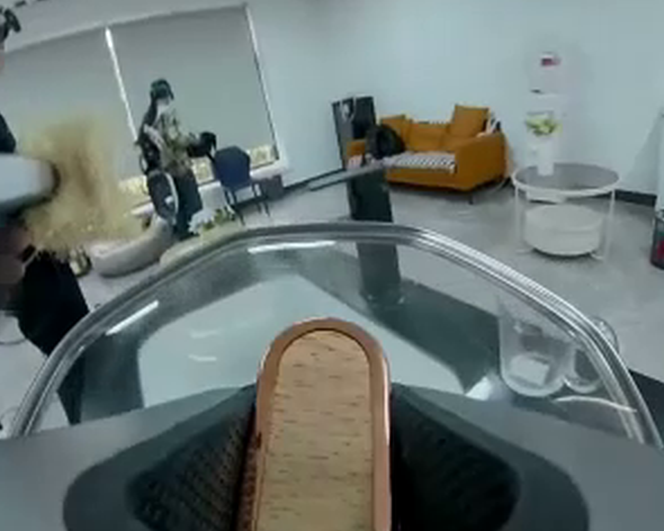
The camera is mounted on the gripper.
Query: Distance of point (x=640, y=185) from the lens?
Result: ~198 cm
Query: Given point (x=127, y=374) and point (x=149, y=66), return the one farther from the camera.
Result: point (x=149, y=66)
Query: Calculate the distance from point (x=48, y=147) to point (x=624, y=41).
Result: ~305 cm
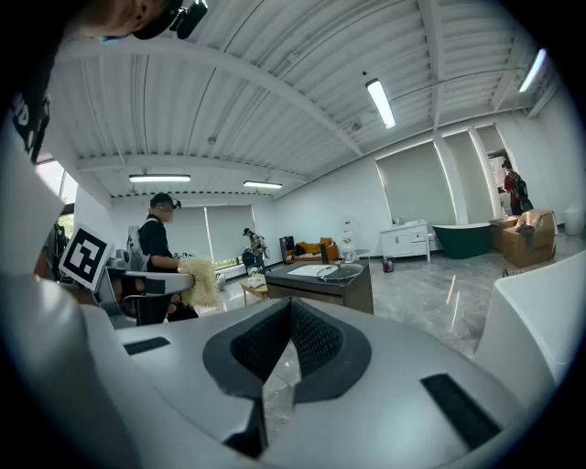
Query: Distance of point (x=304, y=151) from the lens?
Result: ~292 cm
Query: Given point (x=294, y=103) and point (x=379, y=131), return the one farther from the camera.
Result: point (x=379, y=131)
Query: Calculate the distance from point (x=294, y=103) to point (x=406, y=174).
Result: ~296 cm
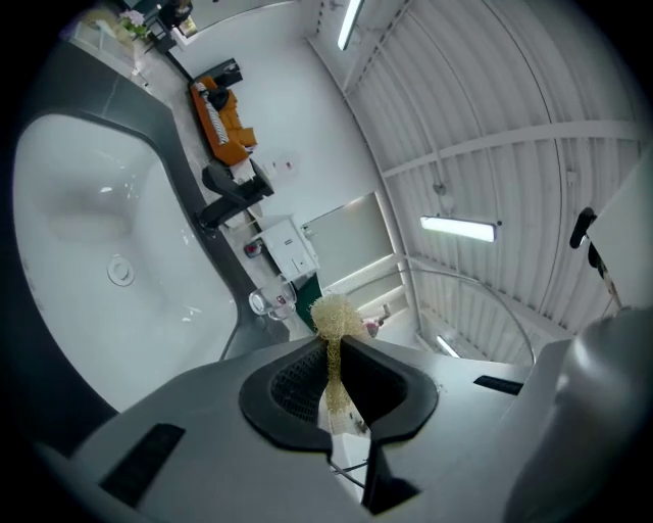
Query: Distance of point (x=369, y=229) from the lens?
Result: ~335 cm
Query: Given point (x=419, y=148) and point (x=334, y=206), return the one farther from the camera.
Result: point (x=334, y=206)
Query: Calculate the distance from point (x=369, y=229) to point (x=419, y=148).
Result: ~187 cm
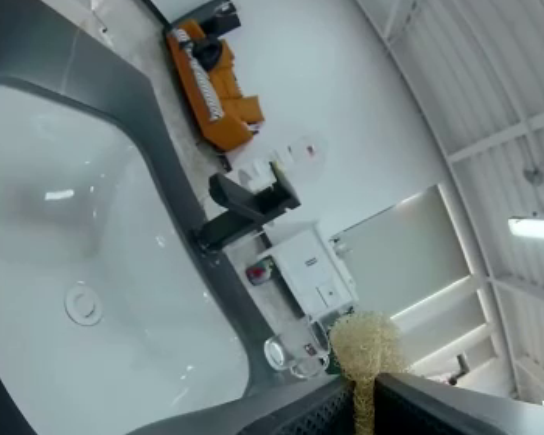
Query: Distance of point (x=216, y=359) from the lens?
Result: ~29 cm
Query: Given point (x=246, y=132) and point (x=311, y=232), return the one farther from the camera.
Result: point (x=246, y=132)
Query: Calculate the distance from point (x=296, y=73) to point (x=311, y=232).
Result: ~219 cm
